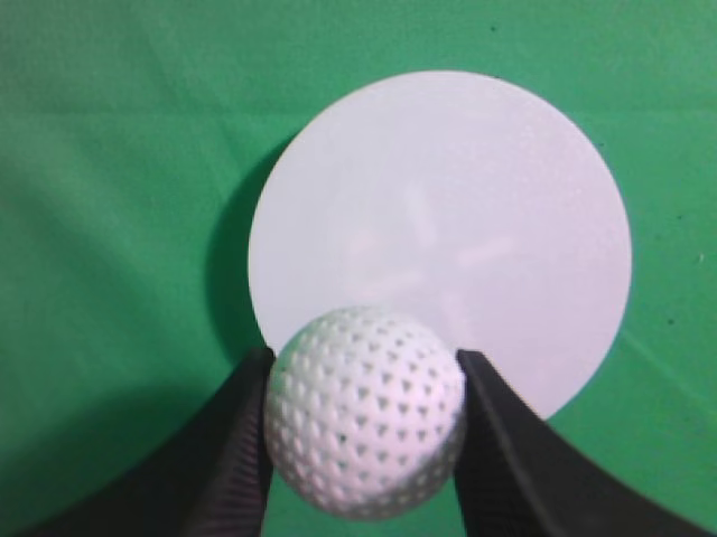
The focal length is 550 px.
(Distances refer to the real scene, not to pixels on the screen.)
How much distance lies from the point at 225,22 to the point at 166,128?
0.137 ft

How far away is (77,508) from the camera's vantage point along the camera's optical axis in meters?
0.065

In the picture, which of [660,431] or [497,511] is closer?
[497,511]

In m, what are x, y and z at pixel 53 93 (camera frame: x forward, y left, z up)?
(0.201, 0.111, 0.057)

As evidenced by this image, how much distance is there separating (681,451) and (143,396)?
182mm

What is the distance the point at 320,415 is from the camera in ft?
0.303

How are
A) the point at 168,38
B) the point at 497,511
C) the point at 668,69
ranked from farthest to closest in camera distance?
the point at 168,38 > the point at 668,69 > the point at 497,511

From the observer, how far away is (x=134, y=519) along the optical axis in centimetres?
6.2

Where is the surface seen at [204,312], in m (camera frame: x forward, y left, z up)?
(0.197, 0.055, -0.022)

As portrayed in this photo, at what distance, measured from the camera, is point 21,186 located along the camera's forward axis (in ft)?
0.672

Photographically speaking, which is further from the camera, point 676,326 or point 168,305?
point 168,305

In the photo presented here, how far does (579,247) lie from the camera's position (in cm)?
17.3

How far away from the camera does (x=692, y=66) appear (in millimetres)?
168

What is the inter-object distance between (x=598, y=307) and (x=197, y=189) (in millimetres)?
139

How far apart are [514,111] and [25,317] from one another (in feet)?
0.618

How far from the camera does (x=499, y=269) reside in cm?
17.5

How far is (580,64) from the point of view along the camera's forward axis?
17.4cm
